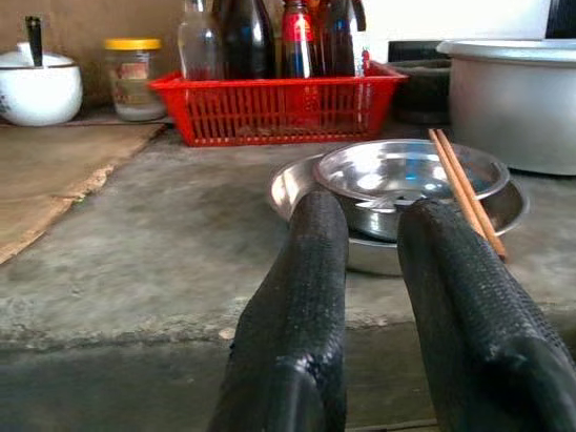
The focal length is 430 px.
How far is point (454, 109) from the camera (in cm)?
49.3
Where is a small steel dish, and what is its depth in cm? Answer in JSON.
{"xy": [376, 179], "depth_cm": 37.1}
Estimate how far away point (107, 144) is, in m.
0.538
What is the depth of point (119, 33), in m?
0.693
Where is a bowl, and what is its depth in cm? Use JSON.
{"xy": [38, 96], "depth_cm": 60.6}
